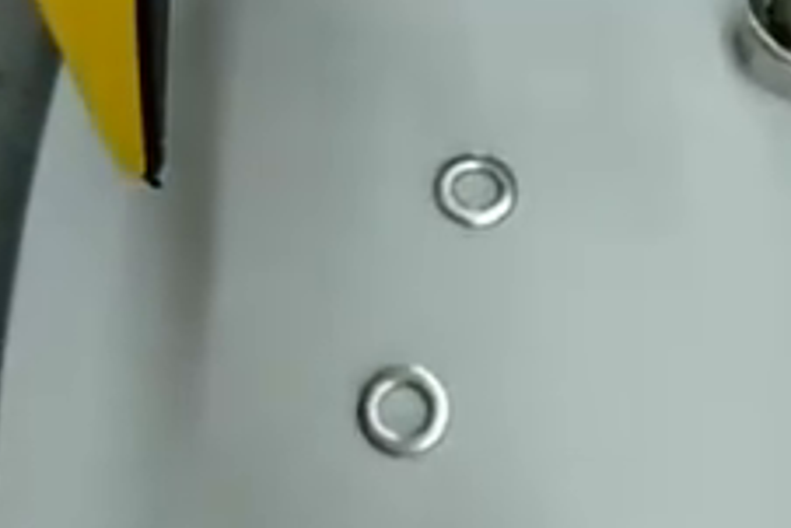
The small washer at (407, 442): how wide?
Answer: About 1.9 cm across.
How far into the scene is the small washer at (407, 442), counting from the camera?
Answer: 15.6 cm or so.
